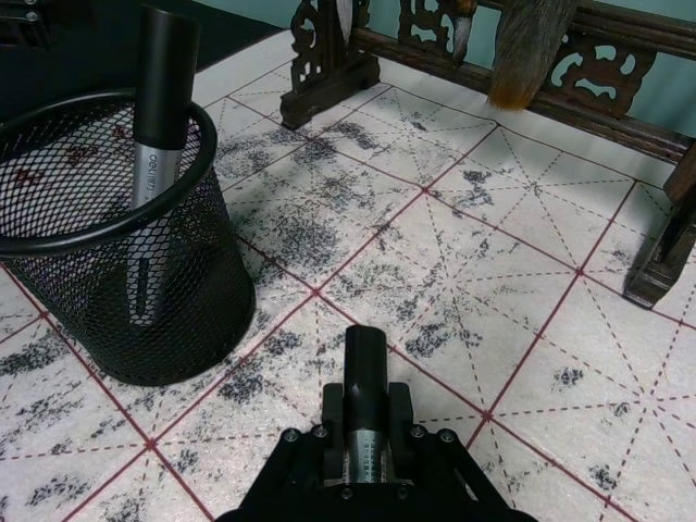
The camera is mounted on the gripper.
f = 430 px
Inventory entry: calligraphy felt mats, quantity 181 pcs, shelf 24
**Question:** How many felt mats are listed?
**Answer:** The entry lists 181 pcs of calligraphy felt mats.

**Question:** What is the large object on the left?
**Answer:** A mesh pen holder

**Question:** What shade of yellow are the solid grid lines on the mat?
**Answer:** Red

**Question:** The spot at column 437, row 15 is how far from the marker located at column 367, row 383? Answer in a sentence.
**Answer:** In the real scene, the marker located at column 367, row 383 and the spot at column 437, row 15 are separated by 211 millimeters, point to point.

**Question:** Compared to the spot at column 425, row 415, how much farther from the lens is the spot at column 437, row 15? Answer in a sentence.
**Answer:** Taking the spot at column 425, row 415 as the reference, the spot at column 437, row 15 is farther away by 67 millimeters.

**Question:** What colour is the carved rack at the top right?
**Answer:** The carved rack is dark brown.

